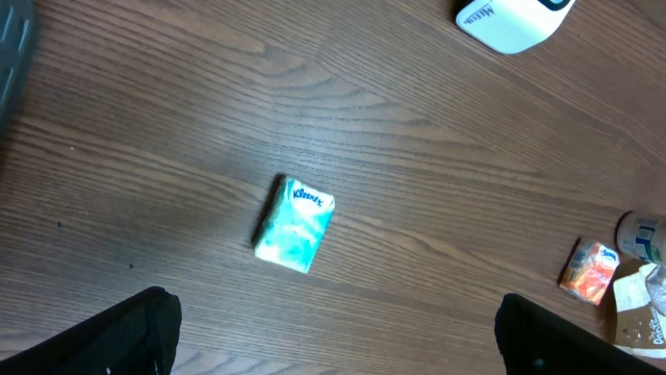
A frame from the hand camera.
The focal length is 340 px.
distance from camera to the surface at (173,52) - 28 cm
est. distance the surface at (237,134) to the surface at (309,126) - 7 cm
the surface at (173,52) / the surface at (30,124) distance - 12 cm
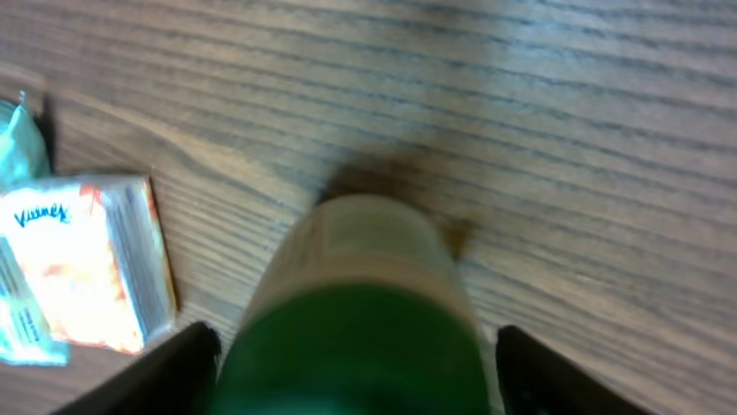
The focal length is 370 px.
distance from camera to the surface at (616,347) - 14 cm
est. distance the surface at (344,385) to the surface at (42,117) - 19 cm
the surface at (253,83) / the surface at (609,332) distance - 17 cm
